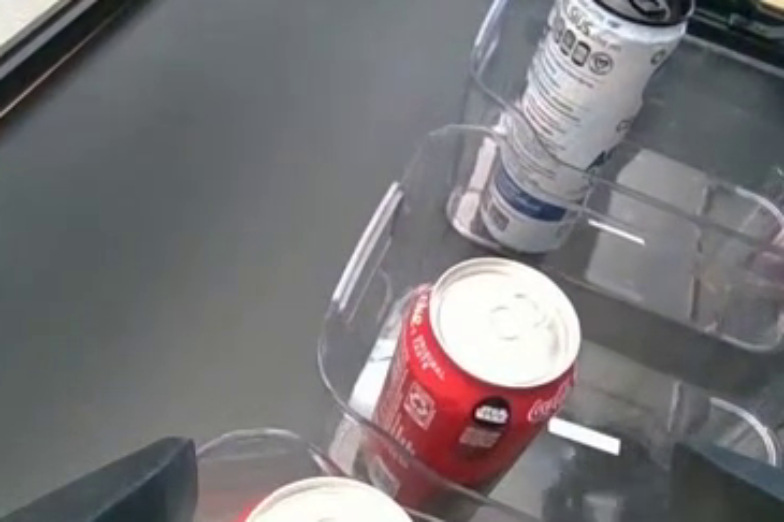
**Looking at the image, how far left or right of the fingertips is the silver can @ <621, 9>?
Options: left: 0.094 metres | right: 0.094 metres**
right: 0.094 metres

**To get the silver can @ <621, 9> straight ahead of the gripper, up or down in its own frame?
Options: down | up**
up

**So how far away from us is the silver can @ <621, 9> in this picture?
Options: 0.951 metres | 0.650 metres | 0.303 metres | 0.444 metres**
0.303 metres

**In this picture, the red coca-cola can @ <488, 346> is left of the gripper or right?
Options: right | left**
right

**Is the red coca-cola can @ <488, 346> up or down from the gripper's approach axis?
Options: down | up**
down

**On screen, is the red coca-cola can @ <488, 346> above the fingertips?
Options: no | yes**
yes

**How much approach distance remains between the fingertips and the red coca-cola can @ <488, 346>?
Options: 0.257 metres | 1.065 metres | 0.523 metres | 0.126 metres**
0.126 metres

